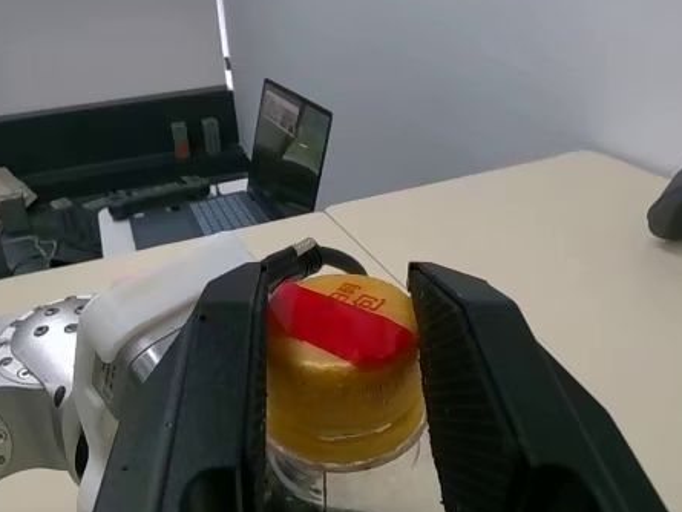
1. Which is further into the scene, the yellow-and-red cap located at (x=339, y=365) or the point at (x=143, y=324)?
point at (x=143, y=324)
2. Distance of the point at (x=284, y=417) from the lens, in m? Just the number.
0.098
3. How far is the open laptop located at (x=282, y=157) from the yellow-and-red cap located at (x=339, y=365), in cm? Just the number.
85.9
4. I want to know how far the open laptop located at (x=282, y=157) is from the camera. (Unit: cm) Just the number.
92.8
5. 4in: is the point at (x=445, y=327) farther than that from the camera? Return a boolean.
false
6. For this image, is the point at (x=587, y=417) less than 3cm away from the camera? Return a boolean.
false
